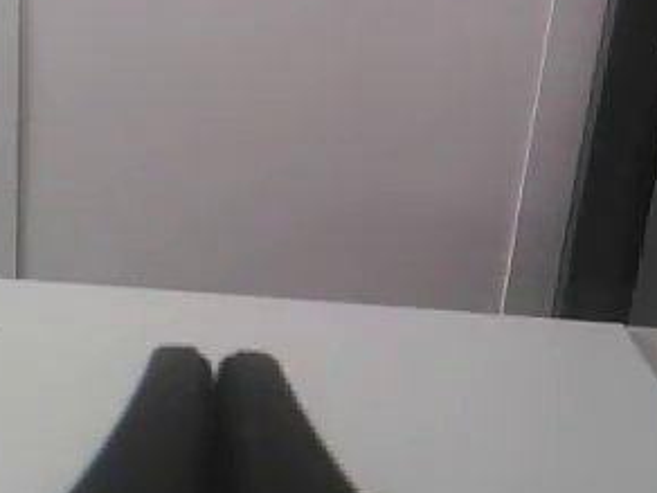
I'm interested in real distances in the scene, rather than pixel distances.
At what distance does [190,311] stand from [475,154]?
1.187 feet

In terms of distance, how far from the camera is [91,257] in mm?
1031

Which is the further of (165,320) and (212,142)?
(212,142)

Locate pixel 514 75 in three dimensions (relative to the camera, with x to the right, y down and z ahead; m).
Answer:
(0.159, -0.148, 0.968)

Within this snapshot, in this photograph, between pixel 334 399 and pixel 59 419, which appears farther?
pixel 334 399

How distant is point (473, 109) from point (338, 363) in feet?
1.177

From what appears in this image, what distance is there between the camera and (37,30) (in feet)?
3.083

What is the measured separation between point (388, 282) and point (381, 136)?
144mm

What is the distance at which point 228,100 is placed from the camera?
97.0 centimetres

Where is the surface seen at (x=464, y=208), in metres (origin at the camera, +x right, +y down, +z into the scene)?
(0.122, -0.035, 1.018)

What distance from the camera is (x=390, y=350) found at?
2.369 ft

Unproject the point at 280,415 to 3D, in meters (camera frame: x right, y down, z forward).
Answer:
(-0.004, 0.015, 0.099)

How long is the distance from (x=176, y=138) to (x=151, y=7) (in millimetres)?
121

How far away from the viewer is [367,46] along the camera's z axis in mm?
953

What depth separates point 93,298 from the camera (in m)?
0.745

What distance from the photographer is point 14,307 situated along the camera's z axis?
28.39 inches

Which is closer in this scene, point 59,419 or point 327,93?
point 59,419

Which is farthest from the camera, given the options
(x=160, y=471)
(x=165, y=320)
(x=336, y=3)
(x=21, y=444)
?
(x=336, y=3)

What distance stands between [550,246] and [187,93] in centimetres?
35.6

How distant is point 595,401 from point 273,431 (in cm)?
62.6

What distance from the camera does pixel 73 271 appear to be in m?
1.037

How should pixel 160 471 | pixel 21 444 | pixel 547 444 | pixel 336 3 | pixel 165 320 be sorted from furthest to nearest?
1. pixel 336 3
2. pixel 165 320
3. pixel 547 444
4. pixel 21 444
5. pixel 160 471

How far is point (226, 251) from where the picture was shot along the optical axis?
103.1cm
